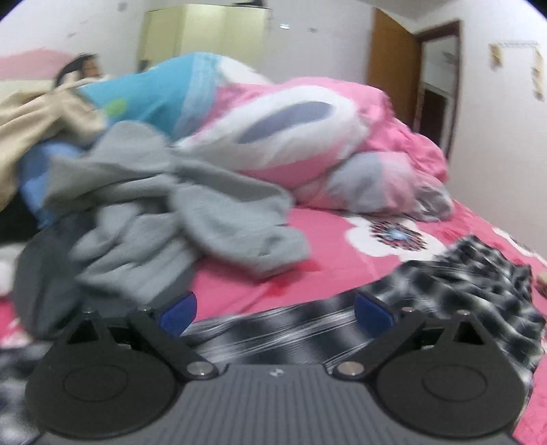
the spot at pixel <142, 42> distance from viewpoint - 1.51 m.
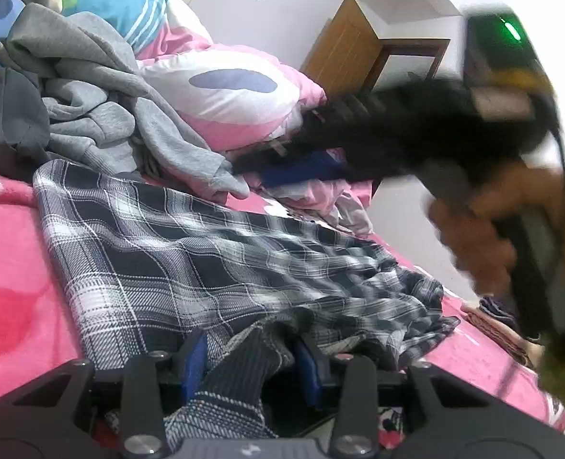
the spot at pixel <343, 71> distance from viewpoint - 2.74 m.
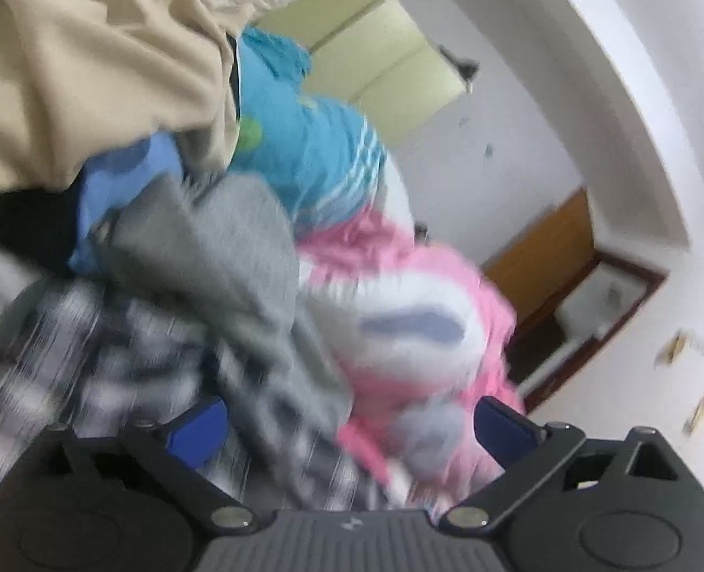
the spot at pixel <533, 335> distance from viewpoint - 3.07 m.
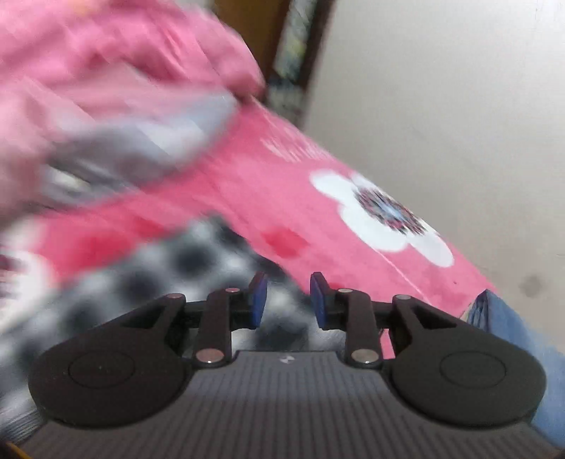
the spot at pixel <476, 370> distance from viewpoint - 0.04 m.
